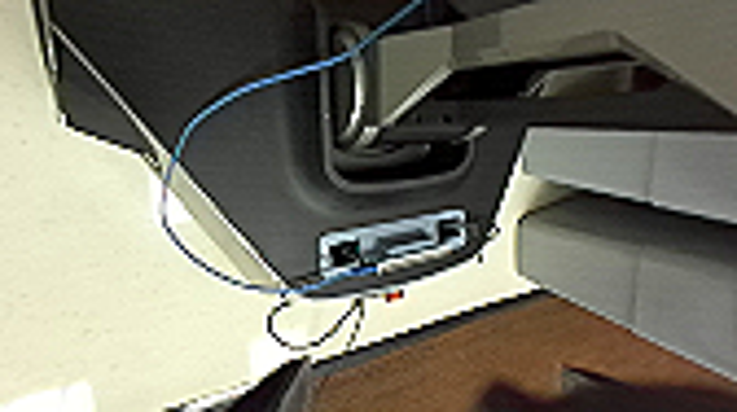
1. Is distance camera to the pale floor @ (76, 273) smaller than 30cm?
No
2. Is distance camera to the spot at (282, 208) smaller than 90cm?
Yes
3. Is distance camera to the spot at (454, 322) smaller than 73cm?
No
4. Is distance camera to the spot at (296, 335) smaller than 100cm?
Yes
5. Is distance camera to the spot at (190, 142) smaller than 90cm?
Yes
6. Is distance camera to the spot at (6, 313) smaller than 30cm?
No
